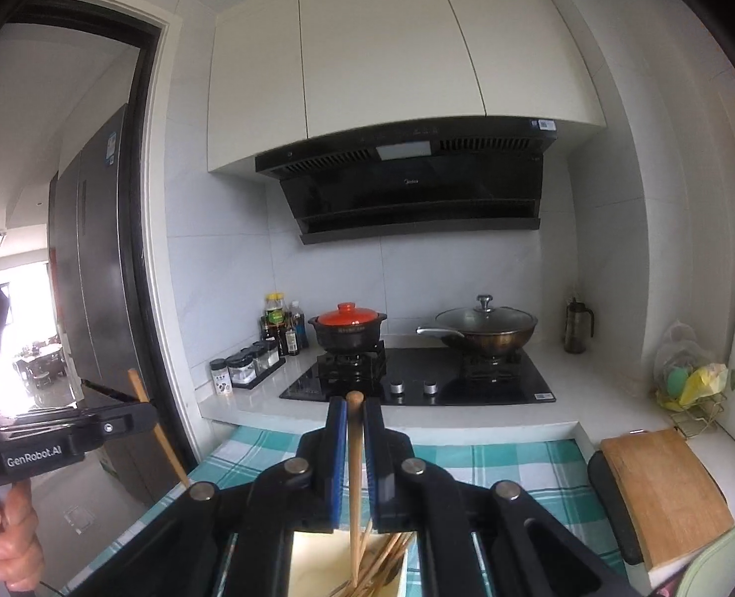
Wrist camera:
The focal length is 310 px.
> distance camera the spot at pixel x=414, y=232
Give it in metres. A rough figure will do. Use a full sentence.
Measured from the camera, the spot at pixel x=414, y=232 is 1.05 m away.
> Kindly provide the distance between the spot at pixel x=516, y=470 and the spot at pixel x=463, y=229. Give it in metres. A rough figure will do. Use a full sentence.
The actual distance between the spot at pixel x=516, y=470 and the spot at pixel x=463, y=229 is close to 0.78 m.
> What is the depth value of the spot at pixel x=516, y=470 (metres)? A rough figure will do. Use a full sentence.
The depth of the spot at pixel x=516, y=470 is 0.49 m.
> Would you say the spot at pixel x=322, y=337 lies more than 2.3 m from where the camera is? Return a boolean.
false
